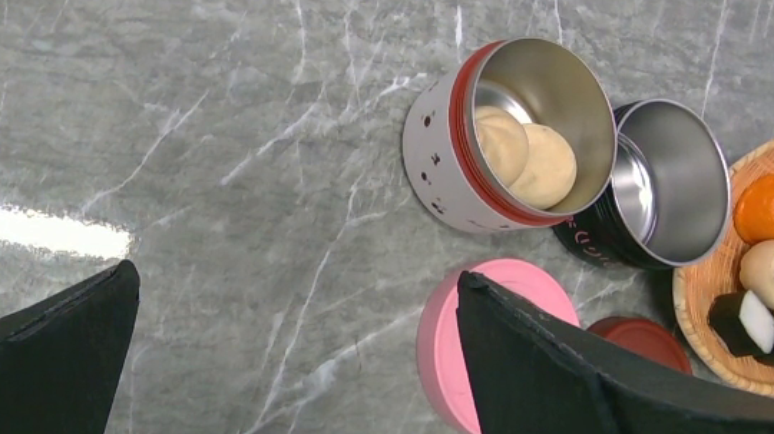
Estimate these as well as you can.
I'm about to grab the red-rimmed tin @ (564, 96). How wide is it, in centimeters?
13.1 centimeters
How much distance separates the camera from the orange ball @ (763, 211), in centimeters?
Its depth is about 46.3 centimeters.
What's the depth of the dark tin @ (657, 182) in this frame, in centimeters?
I'd estimate 44.4 centimeters.
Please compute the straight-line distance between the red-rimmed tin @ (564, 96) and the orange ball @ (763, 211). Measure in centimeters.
About 24.5 centimeters, straight-line.
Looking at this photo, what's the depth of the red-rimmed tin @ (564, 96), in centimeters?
The depth is 36.5 centimeters.
